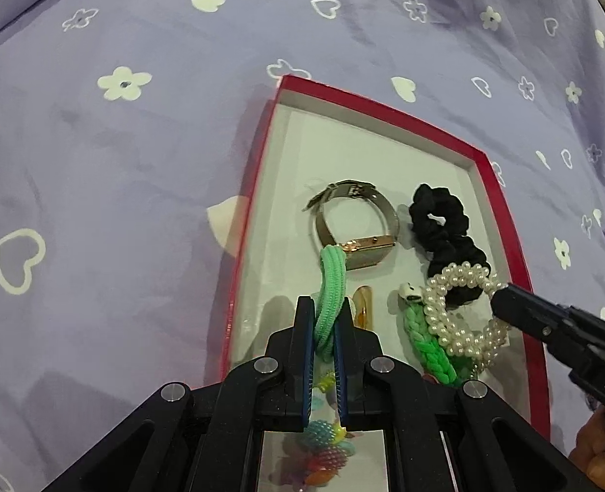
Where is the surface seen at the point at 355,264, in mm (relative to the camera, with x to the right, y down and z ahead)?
(31, 11, 176)

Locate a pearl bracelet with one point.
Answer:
(463,310)

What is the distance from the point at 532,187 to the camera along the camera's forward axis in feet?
0.982

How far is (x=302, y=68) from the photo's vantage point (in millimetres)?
250

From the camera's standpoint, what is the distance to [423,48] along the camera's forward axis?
0.315 meters

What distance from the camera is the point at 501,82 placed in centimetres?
35.1

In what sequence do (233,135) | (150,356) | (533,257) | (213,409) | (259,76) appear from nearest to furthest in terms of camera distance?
(213,409) < (150,356) < (233,135) < (259,76) < (533,257)

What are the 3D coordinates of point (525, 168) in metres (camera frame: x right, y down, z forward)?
(0.291, -0.099, 0.309)

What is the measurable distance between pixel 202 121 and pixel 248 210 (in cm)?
9.2

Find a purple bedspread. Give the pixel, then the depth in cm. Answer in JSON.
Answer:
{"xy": [115, 152], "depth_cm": 15.9}

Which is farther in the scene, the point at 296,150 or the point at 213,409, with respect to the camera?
the point at 296,150

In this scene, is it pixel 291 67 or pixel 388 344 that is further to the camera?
pixel 291 67

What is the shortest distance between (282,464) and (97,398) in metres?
0.090

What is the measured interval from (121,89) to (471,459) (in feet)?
0.889

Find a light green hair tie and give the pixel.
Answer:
(333,285)

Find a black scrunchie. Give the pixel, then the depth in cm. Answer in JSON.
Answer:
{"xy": [443, 226], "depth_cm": 19.5}

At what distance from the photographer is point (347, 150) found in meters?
0.226

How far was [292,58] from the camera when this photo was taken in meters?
0.250

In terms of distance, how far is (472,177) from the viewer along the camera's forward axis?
0.877 ft

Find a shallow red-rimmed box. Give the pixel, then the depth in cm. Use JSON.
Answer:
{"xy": [478, 162], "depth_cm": 26.3}

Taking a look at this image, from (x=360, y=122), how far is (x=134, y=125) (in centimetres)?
18.0

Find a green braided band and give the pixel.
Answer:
(426, 344)

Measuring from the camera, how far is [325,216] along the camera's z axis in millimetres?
190
